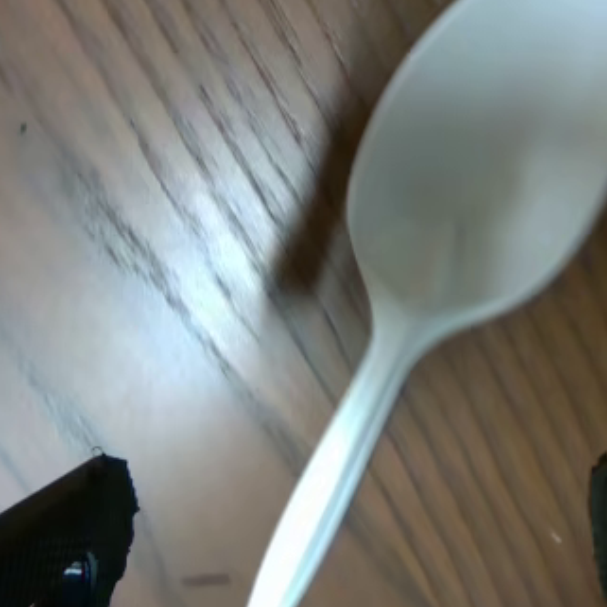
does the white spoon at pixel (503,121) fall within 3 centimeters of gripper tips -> no
